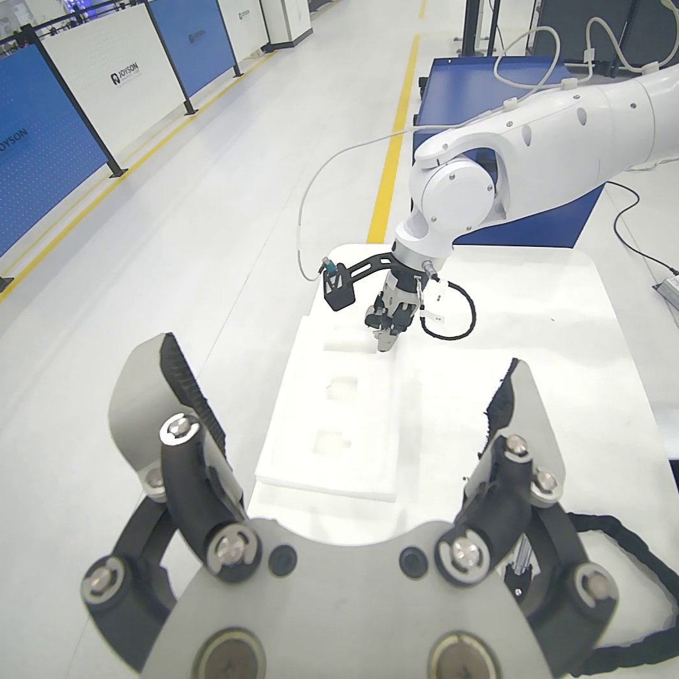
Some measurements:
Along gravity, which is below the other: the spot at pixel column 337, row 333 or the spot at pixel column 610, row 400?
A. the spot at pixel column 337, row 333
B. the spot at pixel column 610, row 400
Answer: B. the spot at pixel column 610, row 400
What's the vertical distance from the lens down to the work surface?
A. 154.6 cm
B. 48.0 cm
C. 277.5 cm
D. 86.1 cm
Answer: B. 48.0 cm
